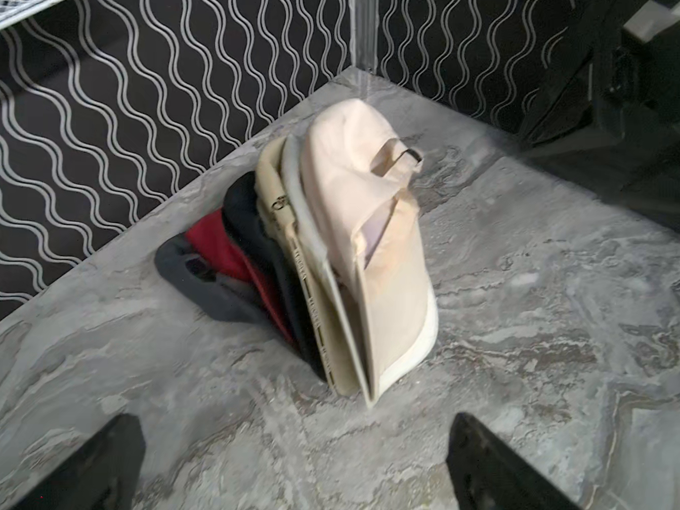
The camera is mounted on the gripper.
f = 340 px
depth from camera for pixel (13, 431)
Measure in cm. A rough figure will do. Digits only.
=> 35
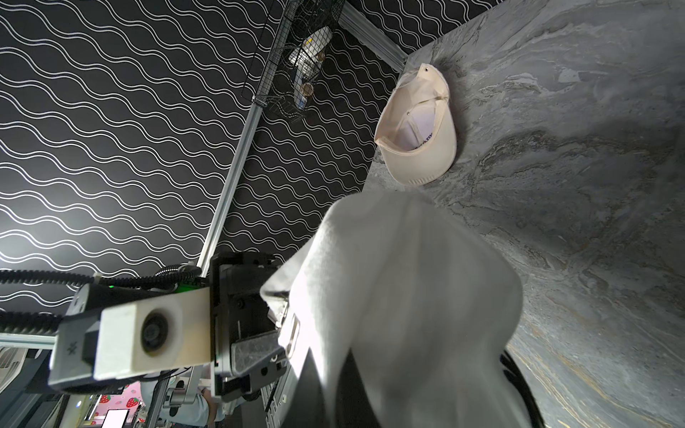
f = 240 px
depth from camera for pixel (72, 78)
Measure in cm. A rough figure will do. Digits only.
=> 53
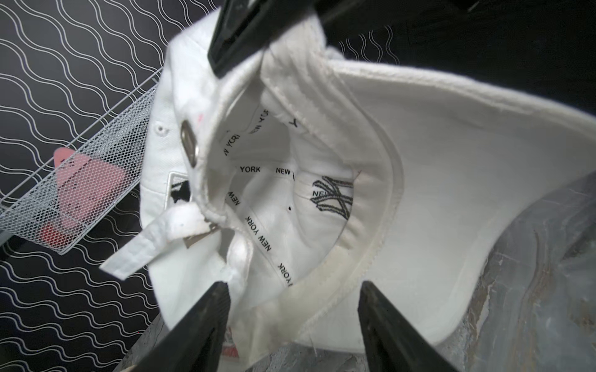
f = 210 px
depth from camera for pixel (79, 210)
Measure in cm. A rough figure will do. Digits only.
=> 37
